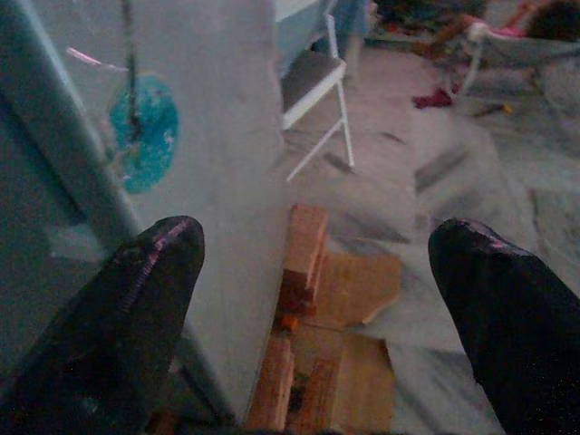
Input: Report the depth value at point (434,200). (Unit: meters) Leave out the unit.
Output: 1.175
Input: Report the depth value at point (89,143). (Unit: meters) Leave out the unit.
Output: 0.189
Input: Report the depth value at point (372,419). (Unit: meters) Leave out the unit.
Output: 0.742
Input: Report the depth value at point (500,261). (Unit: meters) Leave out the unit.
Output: 0.074
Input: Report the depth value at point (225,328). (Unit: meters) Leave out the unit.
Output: 0.424
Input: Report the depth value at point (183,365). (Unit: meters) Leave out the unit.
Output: 0.385
